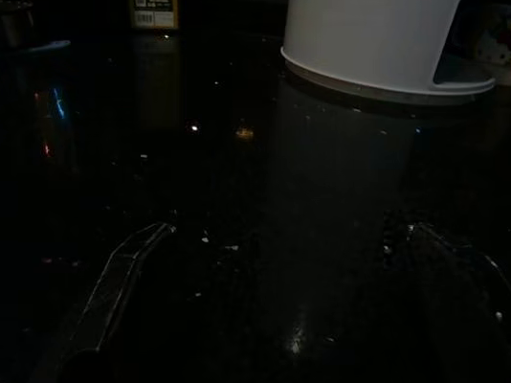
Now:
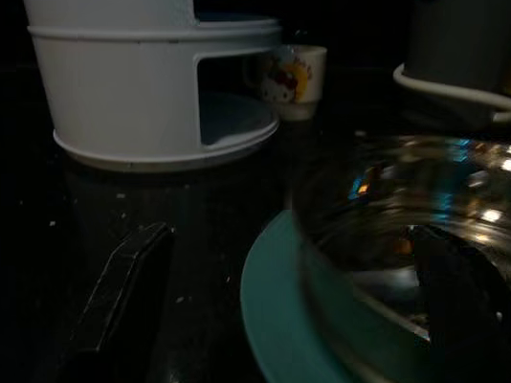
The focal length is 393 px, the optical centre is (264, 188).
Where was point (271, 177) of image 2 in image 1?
[493, 127]
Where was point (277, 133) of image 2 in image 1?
[487, 92]
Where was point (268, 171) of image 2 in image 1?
[488, 121]
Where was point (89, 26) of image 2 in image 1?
out of view
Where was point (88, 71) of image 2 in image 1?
out of view
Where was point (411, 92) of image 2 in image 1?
out of view
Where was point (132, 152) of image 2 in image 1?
[365, 76]
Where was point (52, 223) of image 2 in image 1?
[304, 118]
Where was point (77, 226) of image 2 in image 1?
[326, 124]
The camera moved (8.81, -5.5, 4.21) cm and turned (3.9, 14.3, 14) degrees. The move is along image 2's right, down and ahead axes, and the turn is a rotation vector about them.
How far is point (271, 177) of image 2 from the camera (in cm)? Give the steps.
Match in image 1: (493, 127)
Lens distortion: small
With the camera's turn undone = (493, 127) rotated by (-3.9, -14.3, -14) degrees = (360, 122)
Shift in x = 360 - 271 = 89 px
Pixels from centre = 360 - 264 = 96 px
Depth = (focal length * move right - pixels from centre * move ahead) / shift = (393 * 8.81 - 96 * 4.21) / 89 = (3462.33 - 404.16) / 89 = 3058.17 / 89 = 34.4 cm
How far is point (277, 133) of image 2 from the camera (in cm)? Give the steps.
Match in image 1: (487, 92)
Lens distortion: small
With the camera's turn undone = (487, 92) rotated by (-3.9, -14.3, -14) degrees = (347, 93)
Shift in x = 347 - 277 = 70 px
Pixels from centre = 347 - 264 = 83 px
Depth = (focal length * move right - pixels from centre * move ahead) / shift = (393 * 8.81 - 83 * 4.21) / 70 = (3462.33 - 349.43) / 70 = 3112.9 / 70 = 44.5 cm
